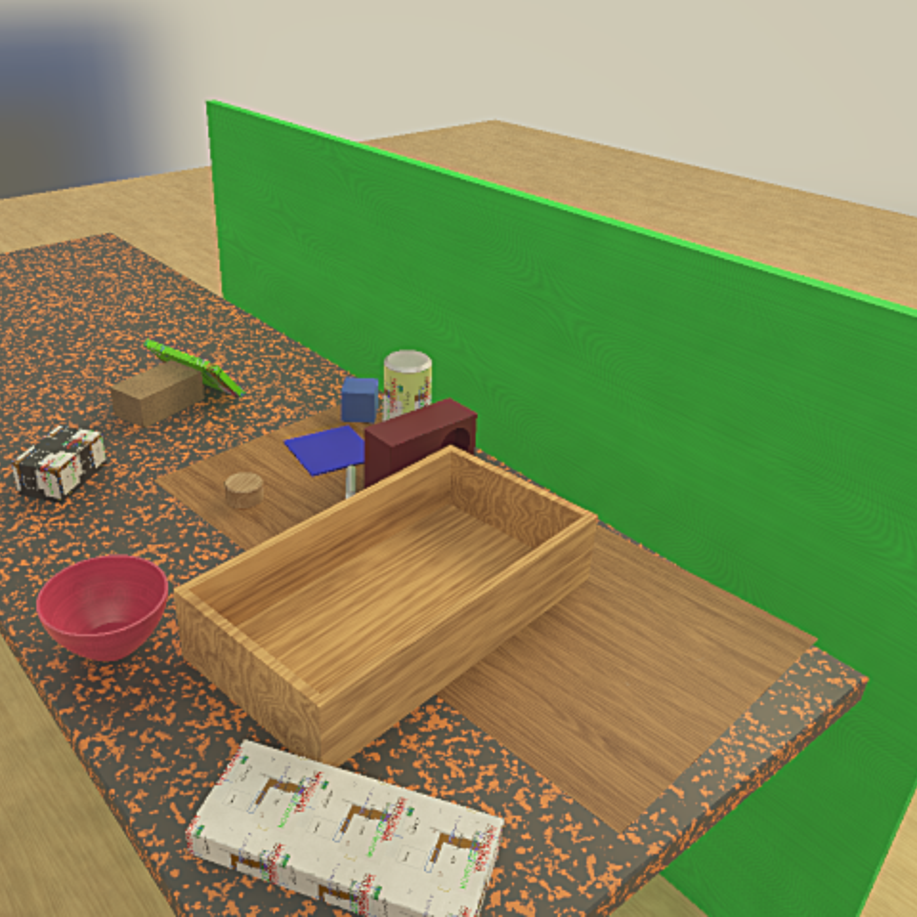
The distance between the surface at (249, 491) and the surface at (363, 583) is 18.7 cm.
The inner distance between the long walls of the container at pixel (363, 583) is 16.5 cm.
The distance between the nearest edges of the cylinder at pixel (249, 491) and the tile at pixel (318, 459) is 6.4 cm.
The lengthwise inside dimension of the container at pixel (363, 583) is 32.7 cm.
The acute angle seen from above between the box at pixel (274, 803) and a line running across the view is 16 deg.
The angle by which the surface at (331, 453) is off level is 0 deg.
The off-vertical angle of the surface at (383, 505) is 0 deg.
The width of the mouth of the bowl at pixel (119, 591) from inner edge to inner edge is 10.4 cm.
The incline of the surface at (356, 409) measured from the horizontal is 90 deg.
